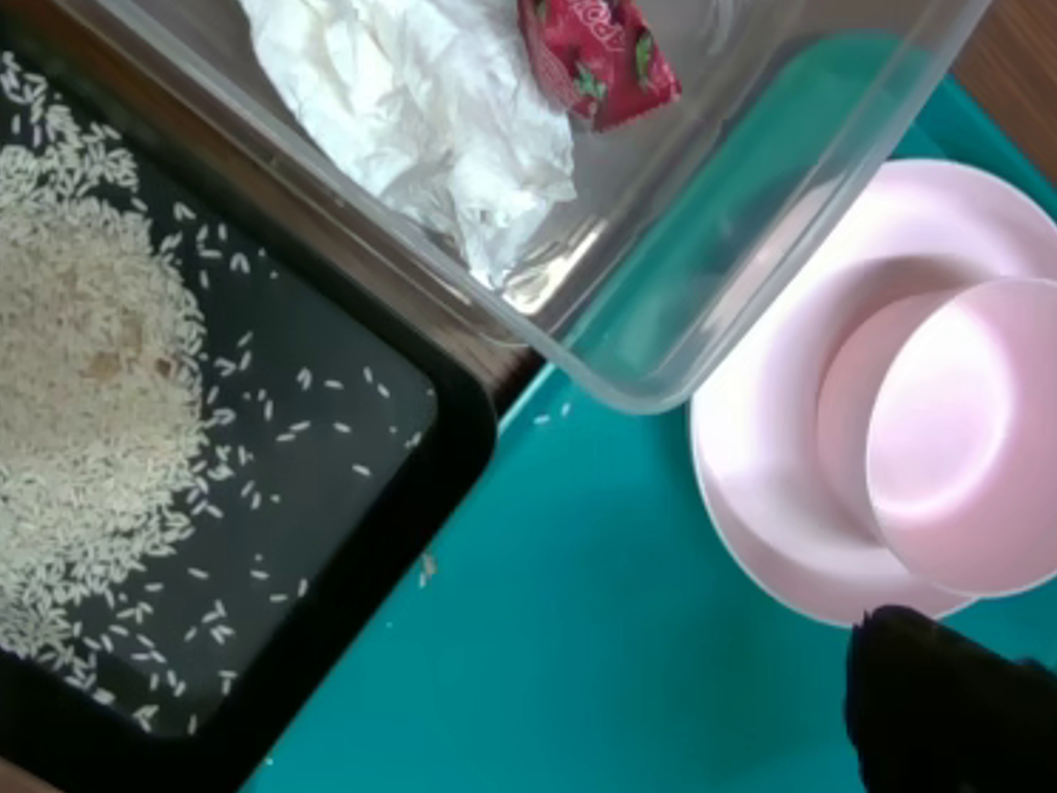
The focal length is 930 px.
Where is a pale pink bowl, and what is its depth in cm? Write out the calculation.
Position in the image: (1007, 413)
Edges: (951, 590), (1053, 282)
Apparent size = sqrt((1053 - 951)^2 + (590 - 282)^2) = 324 px
Actual size ≈ 13.4 cm
Depth = focal length * actual size / apparent size = 930 * 13.4 / 324 = 38.5 cm
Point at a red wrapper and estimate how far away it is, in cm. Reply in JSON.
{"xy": [609, 81], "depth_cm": 28.8}
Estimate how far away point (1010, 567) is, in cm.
37.7
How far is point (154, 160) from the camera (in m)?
0.313
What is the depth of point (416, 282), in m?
0.337
